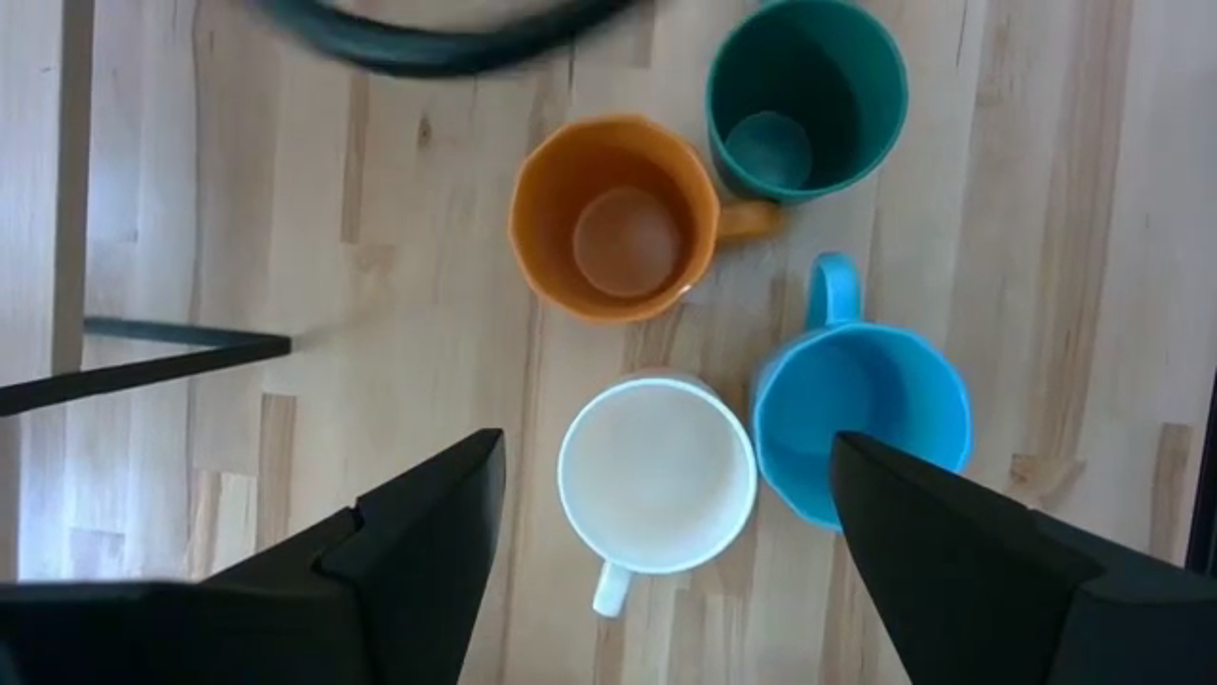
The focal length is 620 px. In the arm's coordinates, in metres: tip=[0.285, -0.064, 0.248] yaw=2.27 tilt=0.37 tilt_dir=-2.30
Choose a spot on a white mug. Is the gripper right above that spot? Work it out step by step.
White mug: at (656, 476)
Where the gripper would land: (658, 395)
Offset right in the image ~ -0.001 m
Offset up in the image ~ -0.042 m
Image right, in the arm's axes = (cos(yaw), sin(yaw)) = (cos(2.27), sin(2.27)) = (-0.644, 0.765)
Image up, in the arm's axes = (-sin(yaw), cos(yaw)) = (-0.765, -0.644)
Move = offset right * image right + offset up * image up = -0.001 * (-0.644, 0.765) + (-0.042) * (-0.765, -0.644) = (0.033, 0.026) m
Target = tip + move = (0.285, -0.064) + (0.033, 0.026) = (0.318, -0.038) m
Length of the move = sqrt(0.033**2 + 0.026**2) = 0.042 m
Lined up (within 0.02 m)? 0.042 >= 0.02, so no
